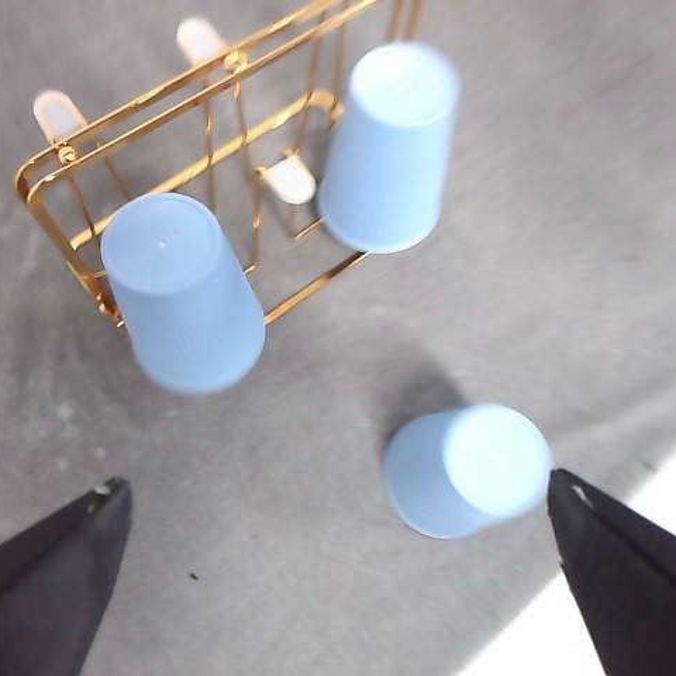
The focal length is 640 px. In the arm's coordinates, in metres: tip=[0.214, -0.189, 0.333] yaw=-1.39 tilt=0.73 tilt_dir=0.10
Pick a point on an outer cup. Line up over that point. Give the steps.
Outer cup: at (188, 303)
Where the gripper would land: (308, 559)
Offset right in the picture ≈ -0.064 m
Offset up in the picture ≈ 0.111 m
Picture right, in the arm's axes = (cos(yaw), sin(yaw)) = (cos(-1.39), sin(-1.39)) = (0.180, -0.984)
Picture up, in the arm's axes = (-sin(yaw), cos(yaw)) = (0.984, 0.180)
Move = offset right × picture right + offset up × picture up = -0.064 × (0.180, -0.984) + 0.111 × (0.984, 0.180) = (0.098, 0.083) m
Target = tip + move = (0.214, -0.189) + (0.098, 0.083) = (0.312, -0.106) m
Length of the move = √(0.098² + 0.083²) = 0.128 m
Lined up before moving (within 0.02 m)? 0.128 ≥ 0.02, so no
